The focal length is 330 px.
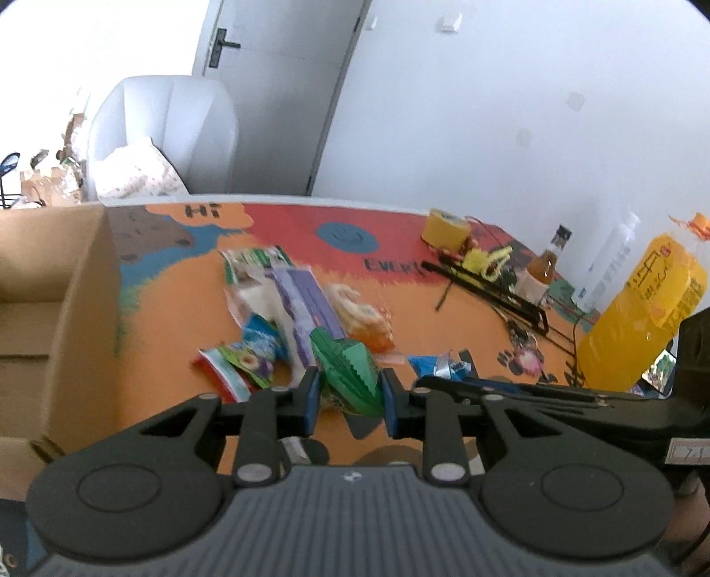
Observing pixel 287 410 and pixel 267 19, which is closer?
pixel 287 410

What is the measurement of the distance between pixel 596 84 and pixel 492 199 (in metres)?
0.501

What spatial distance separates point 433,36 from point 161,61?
4.472ft

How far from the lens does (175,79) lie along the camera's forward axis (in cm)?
76.0

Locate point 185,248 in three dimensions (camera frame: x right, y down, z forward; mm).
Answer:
(-201, -59, 363)

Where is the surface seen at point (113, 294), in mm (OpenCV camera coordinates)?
(-189, -2, 213)

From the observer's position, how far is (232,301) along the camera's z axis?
30.0 centimetres

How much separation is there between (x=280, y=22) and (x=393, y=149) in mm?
1032

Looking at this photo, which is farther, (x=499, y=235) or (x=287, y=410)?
(x=499, y=235)

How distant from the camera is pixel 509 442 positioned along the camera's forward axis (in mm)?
67

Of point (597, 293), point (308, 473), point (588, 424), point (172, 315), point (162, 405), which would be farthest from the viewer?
point (597, 293)

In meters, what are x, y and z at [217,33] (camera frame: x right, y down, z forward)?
(-0.709, -1.392, 1.213)

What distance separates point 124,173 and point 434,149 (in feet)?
3.418

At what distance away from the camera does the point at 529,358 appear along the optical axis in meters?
0.379

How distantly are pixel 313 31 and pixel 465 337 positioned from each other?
1.897 metres

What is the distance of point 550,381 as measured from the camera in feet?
1.194

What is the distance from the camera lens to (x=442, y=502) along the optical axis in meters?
0.050

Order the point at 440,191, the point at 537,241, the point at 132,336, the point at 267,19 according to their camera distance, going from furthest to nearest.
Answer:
the point at 267,19, the point at 440,191, the point at 537,241, the point at 132,336

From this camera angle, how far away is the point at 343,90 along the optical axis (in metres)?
1.690

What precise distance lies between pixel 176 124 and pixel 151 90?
0.502 ft

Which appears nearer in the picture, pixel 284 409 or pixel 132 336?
pixel 284 409

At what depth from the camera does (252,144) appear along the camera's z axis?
1.761 metres

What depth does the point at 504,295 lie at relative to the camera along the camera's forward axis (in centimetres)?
49.1
